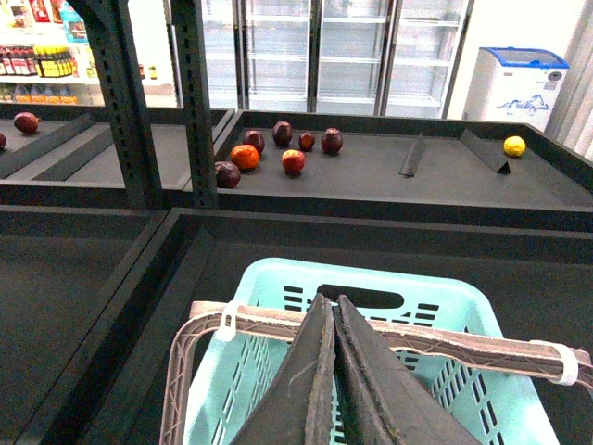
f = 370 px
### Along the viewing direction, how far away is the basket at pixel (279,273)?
47.4 centimetres.

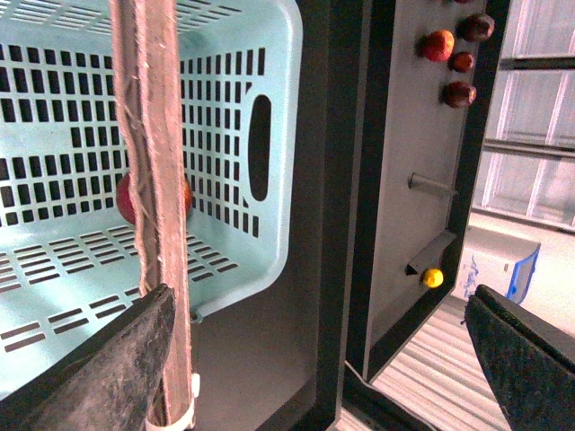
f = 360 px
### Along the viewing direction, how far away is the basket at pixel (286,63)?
33.3 centimetres.

